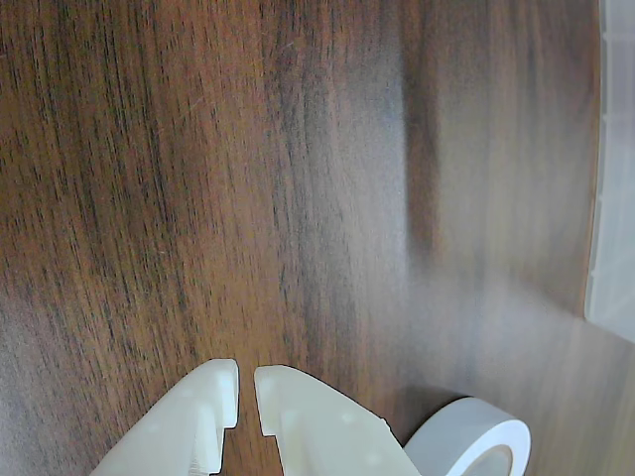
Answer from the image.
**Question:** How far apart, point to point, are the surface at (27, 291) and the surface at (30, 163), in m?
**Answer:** Around 0.062 metres.

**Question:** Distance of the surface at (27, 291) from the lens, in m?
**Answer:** Around 0.117 metres.

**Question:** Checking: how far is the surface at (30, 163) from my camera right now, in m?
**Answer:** Around 0.110 metres.

